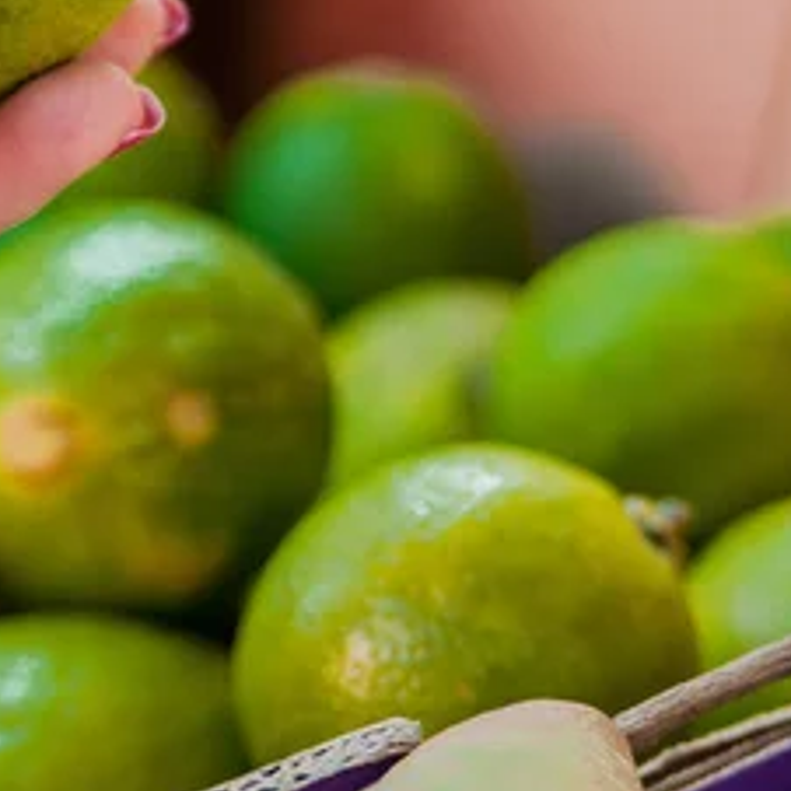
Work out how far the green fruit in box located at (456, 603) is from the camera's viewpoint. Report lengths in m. About 0.454 meters.
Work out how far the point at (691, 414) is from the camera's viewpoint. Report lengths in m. About 0.533 meters.
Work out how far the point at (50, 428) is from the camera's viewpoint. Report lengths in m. About 0.497 meters.
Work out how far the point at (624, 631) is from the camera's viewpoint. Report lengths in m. About 0.459 meters.
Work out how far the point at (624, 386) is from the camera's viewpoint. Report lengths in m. About 0.535 meters.
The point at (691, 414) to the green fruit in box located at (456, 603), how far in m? About 0.089 meters.
